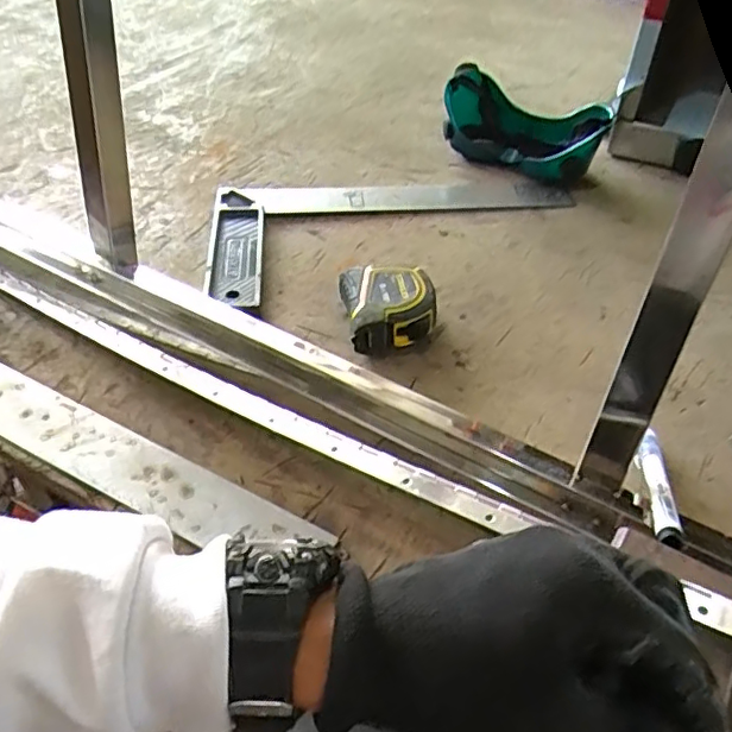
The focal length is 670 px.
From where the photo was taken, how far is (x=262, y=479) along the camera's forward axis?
0.423 metres

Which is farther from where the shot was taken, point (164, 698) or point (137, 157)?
point (137, 157)

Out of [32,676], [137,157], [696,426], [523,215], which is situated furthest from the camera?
[137,157]

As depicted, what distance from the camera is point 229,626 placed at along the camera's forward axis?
0.219 m

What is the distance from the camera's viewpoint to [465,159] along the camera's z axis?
0.752m

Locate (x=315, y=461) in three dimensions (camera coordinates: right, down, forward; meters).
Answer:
(-0.033, 0.062, 0.433)

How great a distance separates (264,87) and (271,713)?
2.789 ft

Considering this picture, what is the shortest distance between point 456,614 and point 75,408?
1.108 ft

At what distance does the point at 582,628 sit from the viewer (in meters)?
0.224

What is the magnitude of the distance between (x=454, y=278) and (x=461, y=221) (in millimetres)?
92

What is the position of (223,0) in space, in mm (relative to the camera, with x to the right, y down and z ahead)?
(-267, -686, 1249)

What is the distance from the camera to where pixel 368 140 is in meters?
0.779

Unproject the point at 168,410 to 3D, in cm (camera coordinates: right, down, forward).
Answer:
(-13.8, 3.1, 46.4)

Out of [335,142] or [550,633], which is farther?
[335,142]

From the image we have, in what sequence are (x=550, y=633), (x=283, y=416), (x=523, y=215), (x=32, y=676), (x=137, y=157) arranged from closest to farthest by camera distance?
(x=32, y=676) → (x=550, y=633) → (x=283, y=416) → (x=523, y=215) → (x=137, y=157)

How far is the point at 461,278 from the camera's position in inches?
23.03

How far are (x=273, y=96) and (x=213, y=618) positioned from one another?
2.633 ft

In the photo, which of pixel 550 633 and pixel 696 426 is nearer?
pixel 550 633

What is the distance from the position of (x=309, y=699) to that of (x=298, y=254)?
44.1 centimetres

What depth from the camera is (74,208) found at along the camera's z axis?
2.166 feet

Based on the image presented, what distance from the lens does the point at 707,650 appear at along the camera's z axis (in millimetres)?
278

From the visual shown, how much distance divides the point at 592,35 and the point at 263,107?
0.580 metres

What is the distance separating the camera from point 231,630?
21.9 cm
